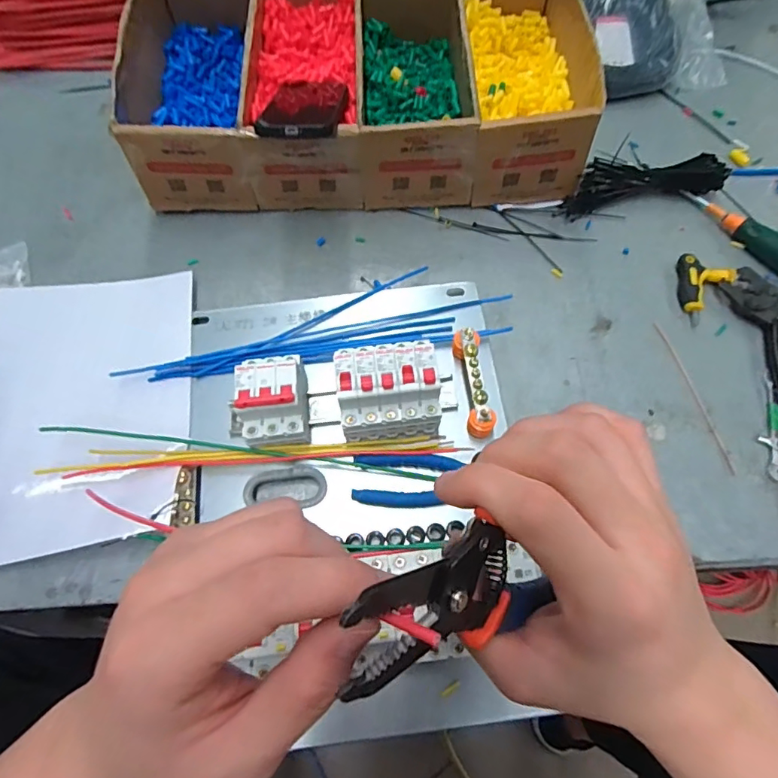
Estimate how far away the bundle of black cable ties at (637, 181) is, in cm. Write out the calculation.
Endpoints: (559, 206), (731, 172)
Physical span ~ 21.1 cm
Span in the image = sqrt((731 - 559)**2 + (206 - 172)**2) = 175 px
Focal length ~ 510 px
Distance = focal length * physical span / span in the image = 510 * 21.1 / 175 = 61.5 cm
